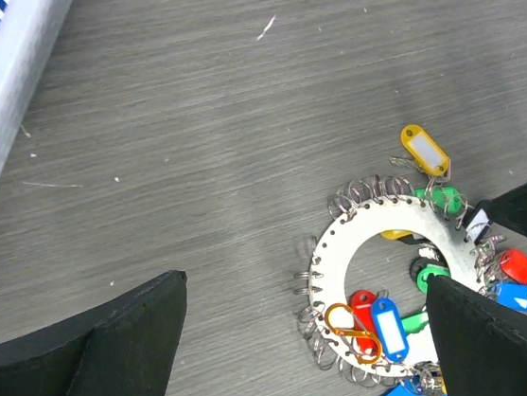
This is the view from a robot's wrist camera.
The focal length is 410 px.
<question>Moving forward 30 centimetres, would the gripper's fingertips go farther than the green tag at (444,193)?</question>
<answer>Yes.</answer>
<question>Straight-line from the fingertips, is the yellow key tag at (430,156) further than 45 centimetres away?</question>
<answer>No.</answer>
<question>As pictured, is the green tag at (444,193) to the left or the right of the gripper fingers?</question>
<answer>Right.</answer>
